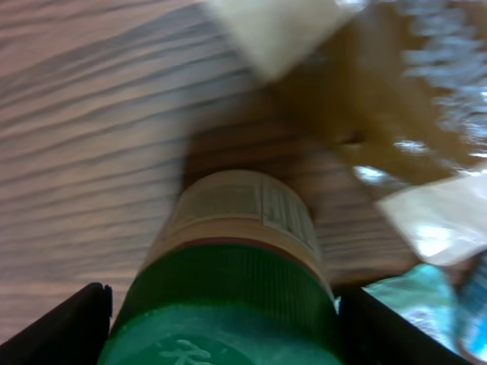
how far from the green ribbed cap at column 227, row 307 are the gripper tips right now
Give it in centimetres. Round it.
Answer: 3
